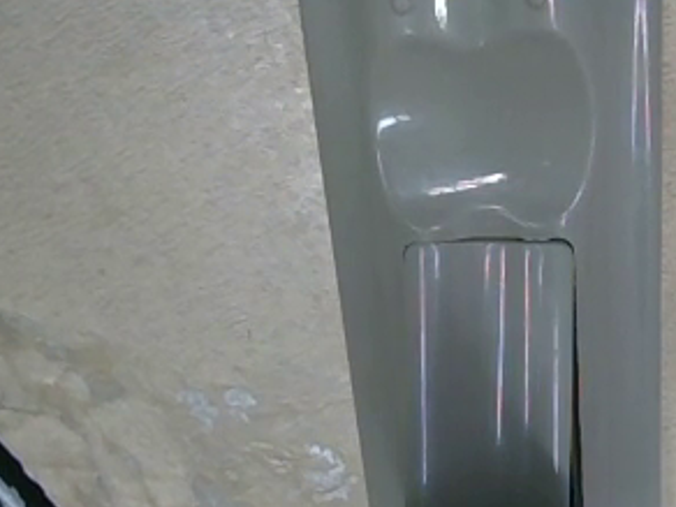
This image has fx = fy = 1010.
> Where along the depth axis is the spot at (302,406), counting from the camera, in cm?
18.2 centimetres
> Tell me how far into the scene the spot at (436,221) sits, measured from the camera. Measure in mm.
138 millimetres
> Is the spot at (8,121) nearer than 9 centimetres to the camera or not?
no
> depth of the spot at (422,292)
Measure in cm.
13.9 centimetres
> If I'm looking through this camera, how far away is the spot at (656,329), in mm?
150 millimetres
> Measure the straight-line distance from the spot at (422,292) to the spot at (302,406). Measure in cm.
5.2 centimetres
